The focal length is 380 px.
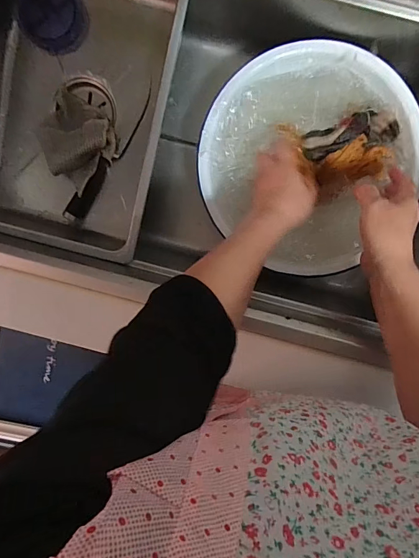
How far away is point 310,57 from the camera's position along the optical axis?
489 mm

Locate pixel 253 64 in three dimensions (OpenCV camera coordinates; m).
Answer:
(0.058, -0.275, 0.488)

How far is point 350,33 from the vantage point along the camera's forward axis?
458 millimetres

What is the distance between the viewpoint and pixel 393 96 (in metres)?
0.48

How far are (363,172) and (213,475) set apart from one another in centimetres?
45.0

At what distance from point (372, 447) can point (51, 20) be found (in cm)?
62.6

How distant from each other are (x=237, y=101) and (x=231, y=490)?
0.48 meters

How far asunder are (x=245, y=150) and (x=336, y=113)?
0.13m

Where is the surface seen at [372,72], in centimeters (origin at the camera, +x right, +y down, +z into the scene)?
(20.9, -26.4, 47.9)

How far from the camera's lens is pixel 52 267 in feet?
1.48

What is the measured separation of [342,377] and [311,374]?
33 mm

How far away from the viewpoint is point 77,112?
0.55 m

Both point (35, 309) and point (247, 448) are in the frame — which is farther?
point (35, 309)

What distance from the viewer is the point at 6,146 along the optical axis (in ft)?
1.82

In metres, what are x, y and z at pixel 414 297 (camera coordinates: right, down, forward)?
(0.198, 0.018, 0.353)

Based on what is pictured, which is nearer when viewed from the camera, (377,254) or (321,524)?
(321,524)

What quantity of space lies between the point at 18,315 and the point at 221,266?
0.852 feet

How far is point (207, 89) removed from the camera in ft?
1.94

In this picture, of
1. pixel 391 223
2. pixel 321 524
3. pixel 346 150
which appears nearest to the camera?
pixel 321 524

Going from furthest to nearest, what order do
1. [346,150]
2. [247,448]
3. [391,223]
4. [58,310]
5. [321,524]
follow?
1. [346,150]
2. [58,310]
3. [391,223]
4. [247,448]
5. [321,524]

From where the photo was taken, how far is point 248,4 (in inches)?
20.80

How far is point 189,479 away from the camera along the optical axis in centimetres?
16.7

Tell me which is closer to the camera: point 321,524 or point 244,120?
point 321,524
